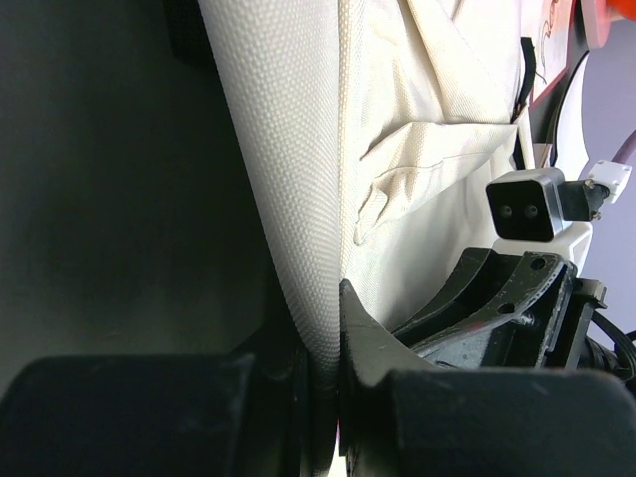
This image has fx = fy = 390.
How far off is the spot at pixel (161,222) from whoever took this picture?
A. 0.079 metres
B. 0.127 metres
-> B
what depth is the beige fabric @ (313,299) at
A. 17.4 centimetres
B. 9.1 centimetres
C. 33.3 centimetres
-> B
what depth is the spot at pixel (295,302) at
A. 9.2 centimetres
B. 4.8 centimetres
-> A
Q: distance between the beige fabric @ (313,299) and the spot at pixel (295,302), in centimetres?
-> 0.4 centimetres
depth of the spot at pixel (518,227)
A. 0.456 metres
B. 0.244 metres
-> B
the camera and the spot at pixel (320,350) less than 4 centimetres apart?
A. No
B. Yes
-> A
